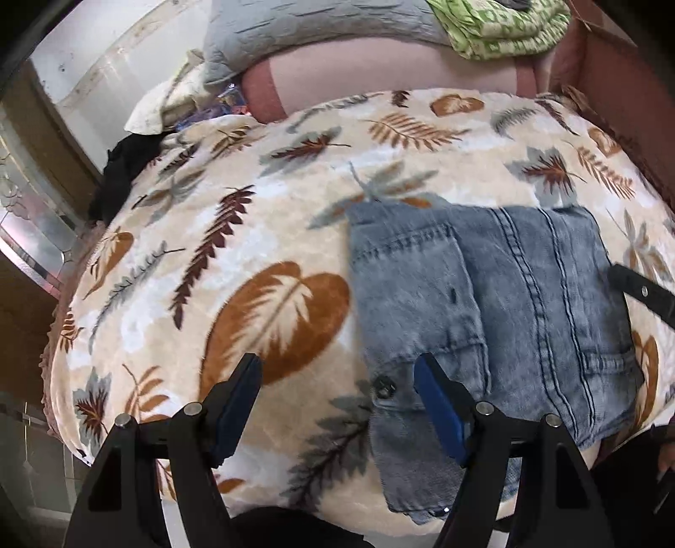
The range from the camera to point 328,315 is 21.0 cm.
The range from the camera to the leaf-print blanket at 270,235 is 28.0 cm.
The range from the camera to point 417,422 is 13.0 cm.
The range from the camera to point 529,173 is 25.2 cm.
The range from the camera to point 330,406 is 17.1 cm.
